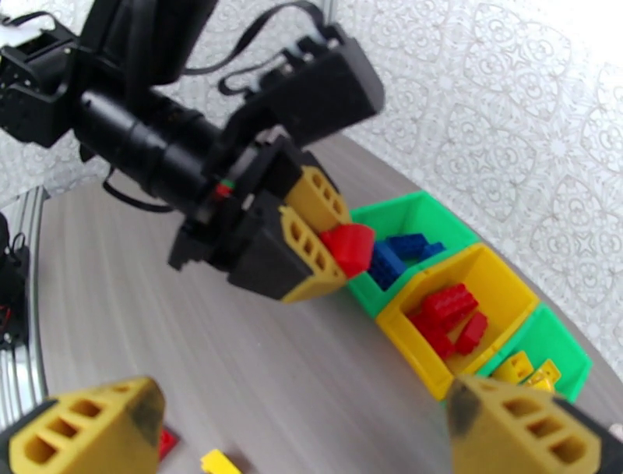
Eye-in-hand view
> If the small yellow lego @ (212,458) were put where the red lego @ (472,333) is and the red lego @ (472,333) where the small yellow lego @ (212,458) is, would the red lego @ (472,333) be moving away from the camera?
no
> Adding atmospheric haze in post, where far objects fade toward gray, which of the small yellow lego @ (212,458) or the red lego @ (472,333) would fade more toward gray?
the red lego
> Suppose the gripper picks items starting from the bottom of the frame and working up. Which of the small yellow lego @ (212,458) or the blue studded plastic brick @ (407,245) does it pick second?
the blue studded plastic brick
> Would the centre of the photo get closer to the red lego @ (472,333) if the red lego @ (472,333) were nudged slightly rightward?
no
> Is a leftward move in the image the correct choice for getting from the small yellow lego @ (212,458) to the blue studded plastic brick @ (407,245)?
no
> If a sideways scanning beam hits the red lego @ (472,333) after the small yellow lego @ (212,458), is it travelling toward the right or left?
right
